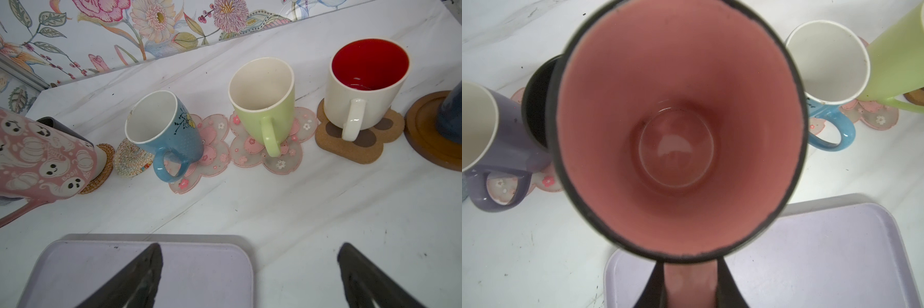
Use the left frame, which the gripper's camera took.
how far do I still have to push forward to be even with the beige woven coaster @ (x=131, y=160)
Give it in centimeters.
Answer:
25.3
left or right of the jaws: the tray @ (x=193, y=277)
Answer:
left
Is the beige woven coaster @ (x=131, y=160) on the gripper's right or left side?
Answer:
left
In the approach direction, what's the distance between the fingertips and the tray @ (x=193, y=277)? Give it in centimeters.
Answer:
8.3
